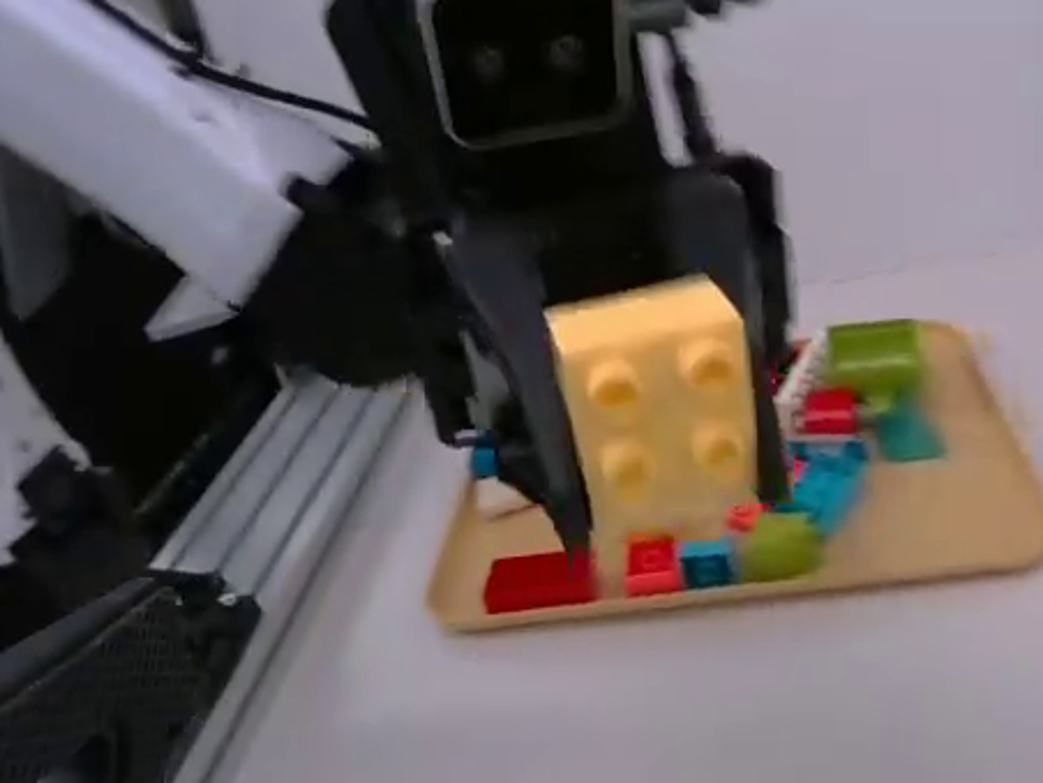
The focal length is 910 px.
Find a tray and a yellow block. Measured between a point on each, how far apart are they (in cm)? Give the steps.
Tray: at (965, 513), depth ≈ 53.3 cm
Yellow block: at (651, 361), depth ≈ 15.1 cm
Difference across the image ≈ 23.5 cm
Depth difference = 53.3 - 15.1 = 38.2 cm
Total distance = √(difference across the image² + depth difference²) = √(23.5² + 38.2²) = 44.8 cm
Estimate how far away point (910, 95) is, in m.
0.77
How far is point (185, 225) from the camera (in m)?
0.30
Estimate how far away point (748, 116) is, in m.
0.79
